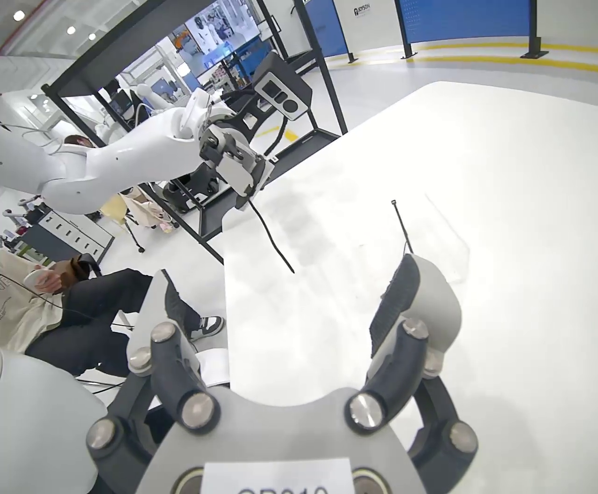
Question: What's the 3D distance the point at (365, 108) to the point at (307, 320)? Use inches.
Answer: approx. 87.5 inches

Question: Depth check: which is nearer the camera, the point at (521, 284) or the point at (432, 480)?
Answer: the point at (432, 480)

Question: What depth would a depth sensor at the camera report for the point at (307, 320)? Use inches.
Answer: approx. 10.4 inches

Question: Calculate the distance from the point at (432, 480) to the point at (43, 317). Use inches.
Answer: approx. 44.6 inches

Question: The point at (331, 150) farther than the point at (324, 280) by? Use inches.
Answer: approx. 8.3 inches

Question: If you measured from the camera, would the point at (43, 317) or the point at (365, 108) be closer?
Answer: the point at (43, 317)

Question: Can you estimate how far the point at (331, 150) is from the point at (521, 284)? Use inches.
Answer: approx. 16.6 inches

